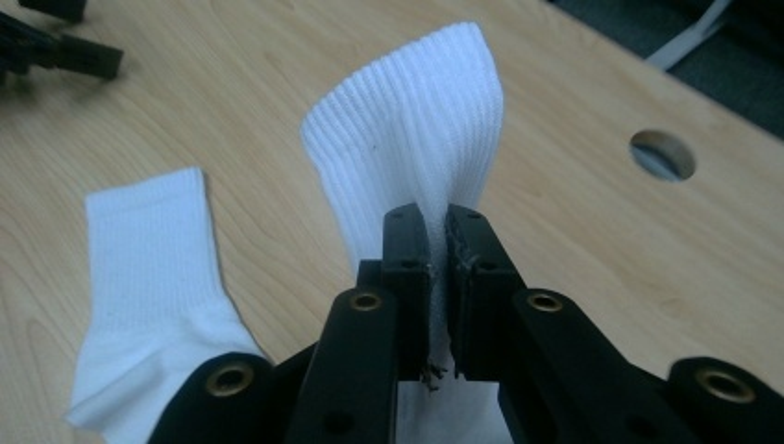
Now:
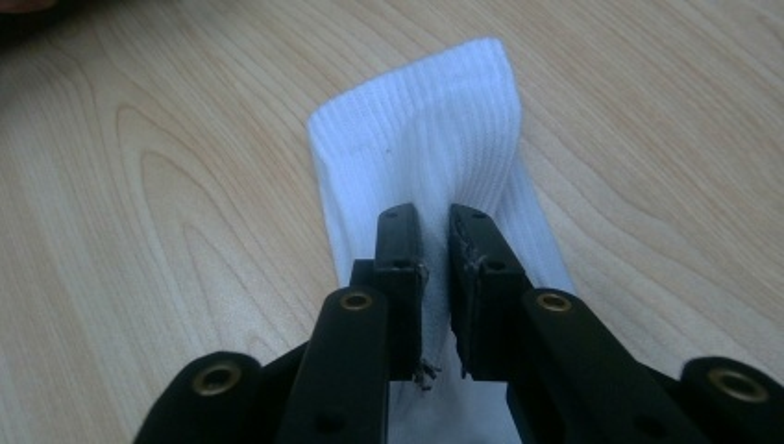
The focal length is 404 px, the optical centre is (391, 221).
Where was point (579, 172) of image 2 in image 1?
[244, 220]
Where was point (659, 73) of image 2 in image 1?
[301, 165]
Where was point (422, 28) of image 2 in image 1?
[175, 139]
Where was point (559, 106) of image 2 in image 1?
[243, 184]
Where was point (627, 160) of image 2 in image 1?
[272, 213]
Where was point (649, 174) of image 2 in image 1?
[281, 220]
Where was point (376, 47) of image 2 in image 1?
[144, 150]
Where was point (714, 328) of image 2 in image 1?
[292, 296]
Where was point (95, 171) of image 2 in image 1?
out of view
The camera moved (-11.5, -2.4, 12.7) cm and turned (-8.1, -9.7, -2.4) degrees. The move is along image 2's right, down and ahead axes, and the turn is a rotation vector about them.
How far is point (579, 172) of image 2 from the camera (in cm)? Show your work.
In image 1: (244, 220)
Lens distortion: small
With the camera's turn undone = (244, 220) rotated by (8.1, 9.7, 2.4) degrees = (318, 159)
Shift in x = 318 - 579 = -261 px
Pixels from centre = 318 - 391 = -73 px
Depth = (focal length × move right - pixels from centre × move ahead) / shift = (404 × (-11.5) - (-73) × 12.7) / (-261) = (-4646 - (-927.1)) / (-261) = -3718.9 / (-261) = 14.2 cm
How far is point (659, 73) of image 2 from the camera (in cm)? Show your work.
In image 1: (301, 165)
Lens distortion: small
With the camera's turn undone = (301, 165) rotated by (8.1, 9.7, 2.4) degrees = (373, 105)
Shift in x = 373 - 659 = -286 px
Pixels from centre = 373 - 391 = -18 px
Depth = (focal length × move right - pixels from centre × move ahead) / shift = (404 × (-11.5) - (-18) × 12.7) / (-286) = (-4646 - (-228.6)) / (-286) = -4417.4 / (-286) = 15.4 cm
